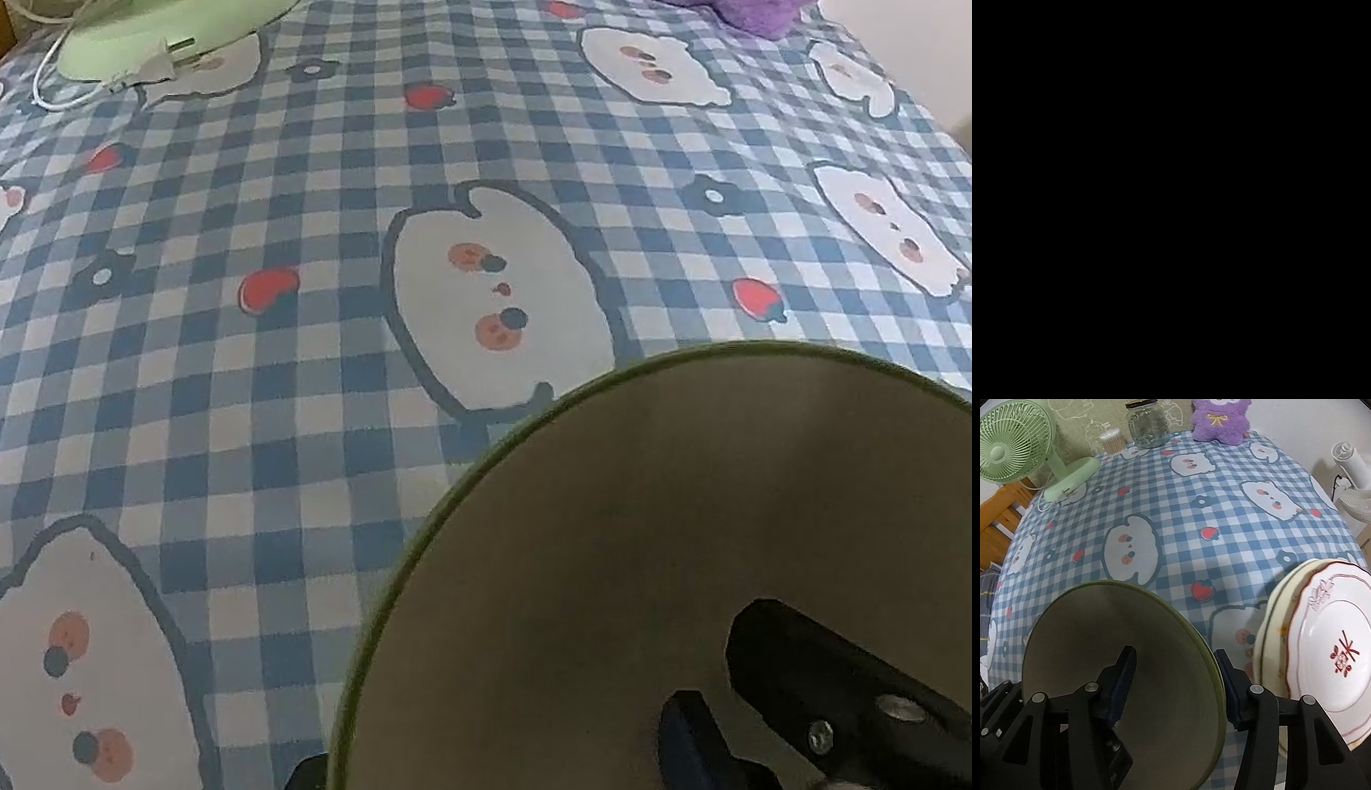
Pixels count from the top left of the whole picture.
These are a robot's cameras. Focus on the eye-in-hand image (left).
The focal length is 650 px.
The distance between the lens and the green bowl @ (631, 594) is 0.10 m.
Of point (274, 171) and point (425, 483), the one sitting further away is point (274, 171).
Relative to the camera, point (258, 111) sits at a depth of 0.29 m.
